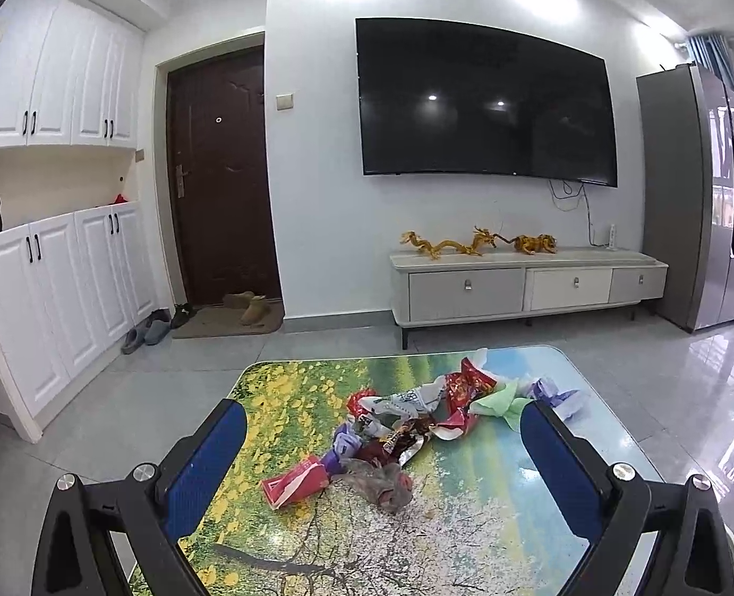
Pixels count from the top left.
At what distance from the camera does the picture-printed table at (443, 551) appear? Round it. Depth: 0.22 m.
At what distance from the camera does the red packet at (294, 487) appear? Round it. Depth: 0.28 m.
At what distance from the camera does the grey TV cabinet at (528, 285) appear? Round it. Depth: 1.46 m.
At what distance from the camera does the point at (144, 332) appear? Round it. Depth: 1.79 m.
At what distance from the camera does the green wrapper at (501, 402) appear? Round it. Depth: 0.37 m.
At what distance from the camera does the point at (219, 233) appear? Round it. Depth: 2.19 m.
